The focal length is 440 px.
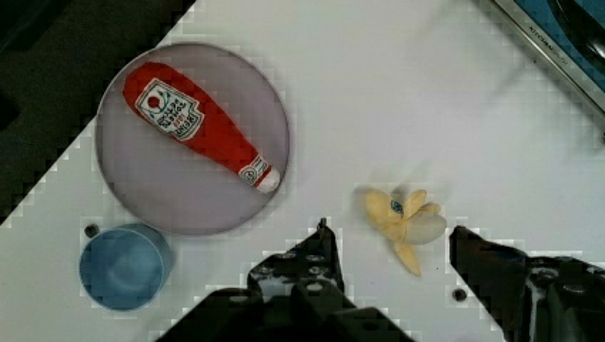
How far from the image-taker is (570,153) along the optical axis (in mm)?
594

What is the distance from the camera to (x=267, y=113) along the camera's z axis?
58.4 centimetres

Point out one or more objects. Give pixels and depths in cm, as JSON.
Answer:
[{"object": "banana", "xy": [404, 220], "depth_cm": 57.9}]

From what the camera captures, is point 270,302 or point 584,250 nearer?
point 270,302

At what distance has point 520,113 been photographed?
593 millimetres

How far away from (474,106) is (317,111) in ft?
0.692

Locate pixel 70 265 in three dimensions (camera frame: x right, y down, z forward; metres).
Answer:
(-0.317, 0.132, 0.590)

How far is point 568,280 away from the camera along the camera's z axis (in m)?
0.119

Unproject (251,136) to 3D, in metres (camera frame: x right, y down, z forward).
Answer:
(-0.075, -0.041, 0.581)

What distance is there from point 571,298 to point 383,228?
0.477 m

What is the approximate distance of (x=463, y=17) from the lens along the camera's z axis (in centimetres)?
59.2

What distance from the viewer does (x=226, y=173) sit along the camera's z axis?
0.590 metres

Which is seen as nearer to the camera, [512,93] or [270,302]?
[270,302]

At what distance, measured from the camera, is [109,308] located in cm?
54.7

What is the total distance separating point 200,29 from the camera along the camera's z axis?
0.583 m

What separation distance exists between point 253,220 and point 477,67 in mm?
364

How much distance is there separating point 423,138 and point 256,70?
0.793 ft
